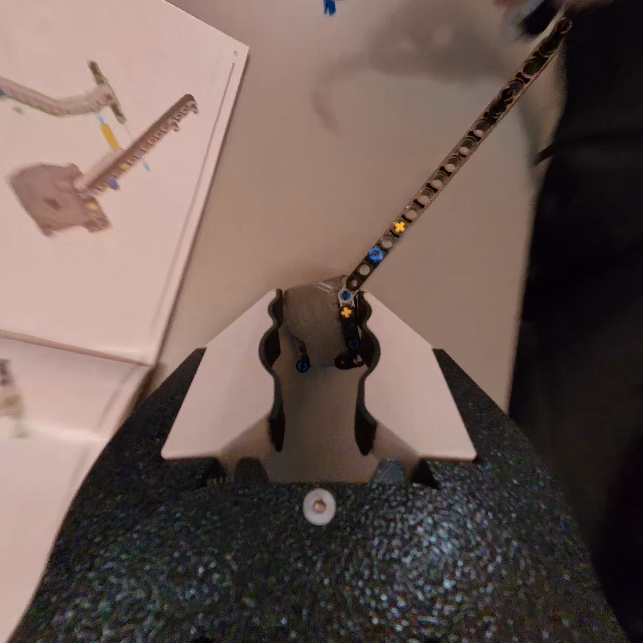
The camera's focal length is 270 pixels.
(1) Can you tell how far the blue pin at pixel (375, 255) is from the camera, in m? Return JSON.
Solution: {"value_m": 0.136}
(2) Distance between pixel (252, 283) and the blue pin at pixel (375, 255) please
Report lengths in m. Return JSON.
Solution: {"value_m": 0.075}
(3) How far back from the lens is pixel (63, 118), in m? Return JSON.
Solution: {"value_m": 0.134}
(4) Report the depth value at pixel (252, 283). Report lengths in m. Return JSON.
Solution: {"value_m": 0.164}
